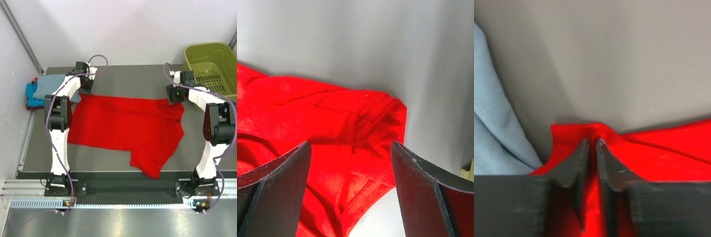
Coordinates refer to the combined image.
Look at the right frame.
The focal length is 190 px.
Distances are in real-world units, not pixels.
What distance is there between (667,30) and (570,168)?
0.10 meters

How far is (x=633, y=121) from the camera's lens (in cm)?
14.5

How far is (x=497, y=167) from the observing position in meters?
0.13

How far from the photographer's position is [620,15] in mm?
120

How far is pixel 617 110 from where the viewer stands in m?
0.14

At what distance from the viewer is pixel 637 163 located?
5.78 inches

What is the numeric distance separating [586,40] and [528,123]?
7.6 centimetres

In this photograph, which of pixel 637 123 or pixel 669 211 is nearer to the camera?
pixel 669 211

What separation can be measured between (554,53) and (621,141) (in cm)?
7.9

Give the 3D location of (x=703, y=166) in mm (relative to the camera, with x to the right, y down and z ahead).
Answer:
(82, 36, 142)

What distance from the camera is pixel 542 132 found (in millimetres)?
153

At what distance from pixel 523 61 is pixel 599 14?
60 millimetres

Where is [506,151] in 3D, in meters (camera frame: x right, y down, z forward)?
(-0.060, 0.023, 0.135)

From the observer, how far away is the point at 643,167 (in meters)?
0.15

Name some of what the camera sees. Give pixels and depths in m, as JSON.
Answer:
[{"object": "red t-shirt", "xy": [667, 154], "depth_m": 0.143}]

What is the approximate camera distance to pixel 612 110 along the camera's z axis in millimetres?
143

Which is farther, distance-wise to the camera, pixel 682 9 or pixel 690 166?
pixel 690 166

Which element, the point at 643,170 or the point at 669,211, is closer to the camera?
the point at 669,211
